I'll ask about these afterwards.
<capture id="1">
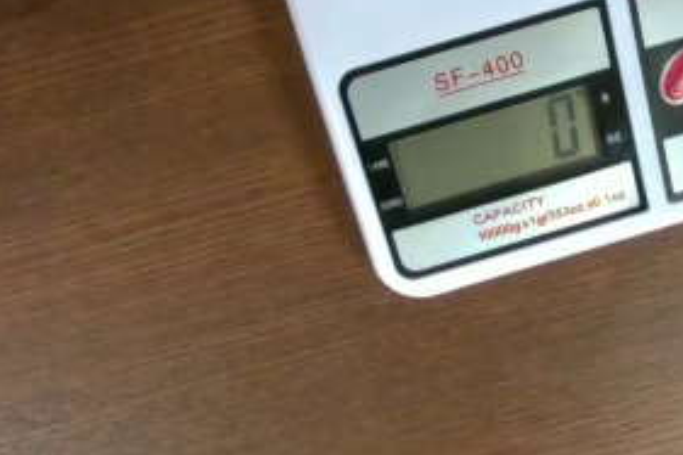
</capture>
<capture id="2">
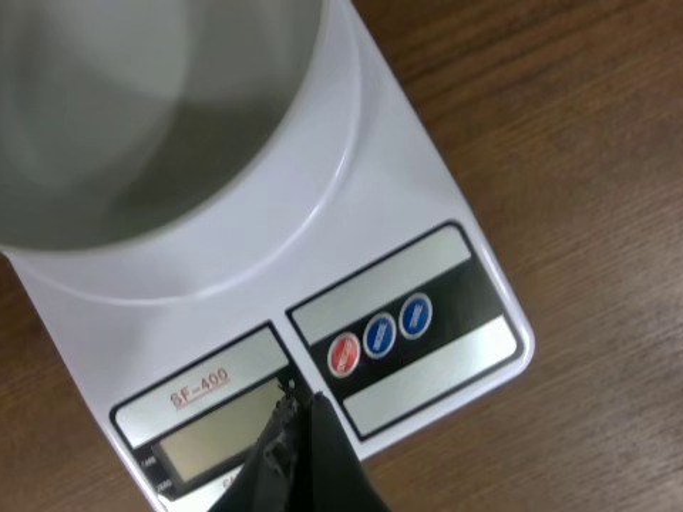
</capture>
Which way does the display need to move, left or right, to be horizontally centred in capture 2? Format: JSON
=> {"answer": "right"}
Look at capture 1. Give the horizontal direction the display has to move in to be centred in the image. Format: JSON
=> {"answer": "left"}
